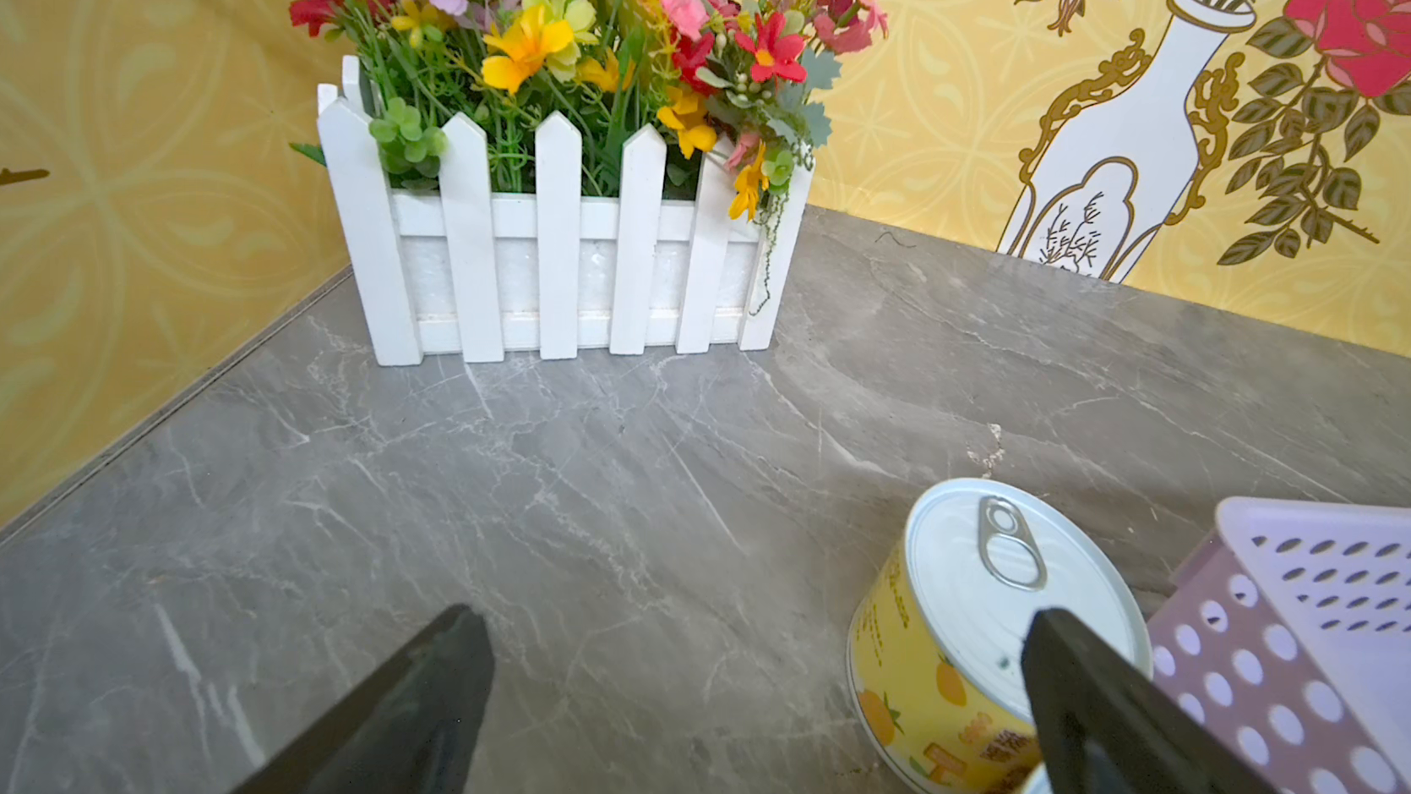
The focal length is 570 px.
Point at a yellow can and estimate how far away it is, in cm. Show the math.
Location: (988, 560)
Edge pixels: (867, 731), (1087, 537)
Size in pixels = √((1087 − 867)² + (731 − 537)²) = 293 px
Physical size ≈ 9.5 cm
Distance = focal length × physical size ÷ size in pixels = 570 × 9.5 ÷ 293 = 18.5 cm
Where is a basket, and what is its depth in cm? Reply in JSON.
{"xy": [1354, 631], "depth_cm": 23.8}
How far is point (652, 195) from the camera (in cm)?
25.3
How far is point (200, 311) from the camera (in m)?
0.290
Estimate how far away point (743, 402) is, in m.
0.299
